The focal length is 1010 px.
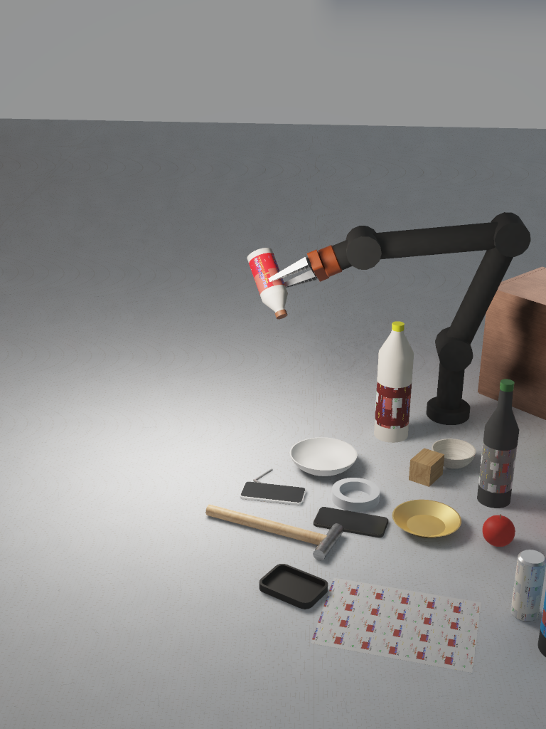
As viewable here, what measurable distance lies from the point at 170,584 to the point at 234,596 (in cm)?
13.6

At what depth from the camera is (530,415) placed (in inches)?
108.06

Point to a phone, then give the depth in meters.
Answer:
[273, 493], 2.344 meters

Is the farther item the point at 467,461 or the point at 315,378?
the point at 315,378

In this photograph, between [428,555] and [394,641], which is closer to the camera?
[394,641]

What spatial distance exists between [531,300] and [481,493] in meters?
0.60

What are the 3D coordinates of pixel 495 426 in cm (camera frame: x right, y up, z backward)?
(49.3, -13.8, -224.5)

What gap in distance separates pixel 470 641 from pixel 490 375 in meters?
1.07

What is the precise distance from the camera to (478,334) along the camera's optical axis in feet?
10.71

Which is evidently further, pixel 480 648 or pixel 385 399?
pixel 385 399

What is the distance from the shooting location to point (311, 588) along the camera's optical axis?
2026 mm

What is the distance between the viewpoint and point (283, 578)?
205.5 cm

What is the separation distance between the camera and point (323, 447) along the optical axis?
2526mm

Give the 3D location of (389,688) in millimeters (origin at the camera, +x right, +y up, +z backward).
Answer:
(205, -567, -1773)

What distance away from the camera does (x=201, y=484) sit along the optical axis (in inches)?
94.25

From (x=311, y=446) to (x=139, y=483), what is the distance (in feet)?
1.43

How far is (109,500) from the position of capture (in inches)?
91.45

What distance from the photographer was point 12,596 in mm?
1995
